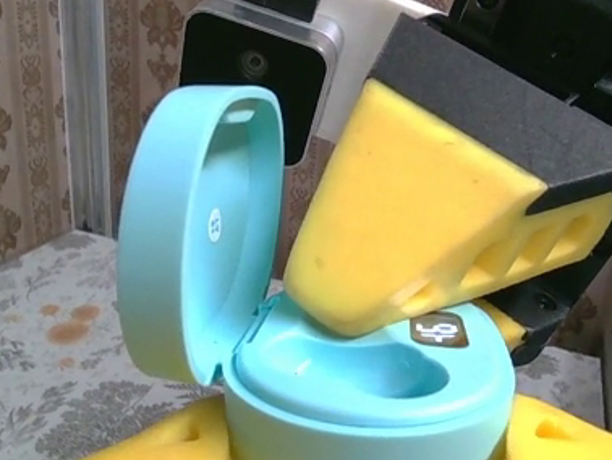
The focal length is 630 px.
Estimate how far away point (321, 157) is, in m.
0.802
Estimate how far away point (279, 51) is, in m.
0.171
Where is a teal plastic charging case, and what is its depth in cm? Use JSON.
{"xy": [373, 433], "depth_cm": 6.9}
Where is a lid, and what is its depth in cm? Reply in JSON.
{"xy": [175, 282], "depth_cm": 7.0}
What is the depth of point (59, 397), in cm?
55.4
